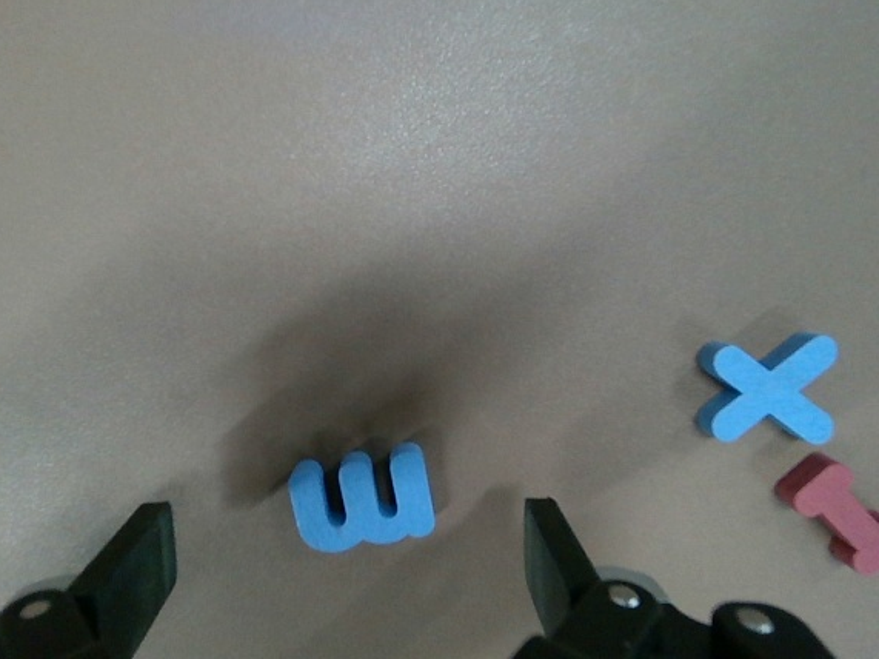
- Gripper-view vertical move to the blue plus at (767, 385): up
- fingertip-to-blue plus at (767, 385) lateral offset: 10.8 centimeters to the right
- the blue plus at (767, 385) depth from viewpoint: 15.1 centimeters
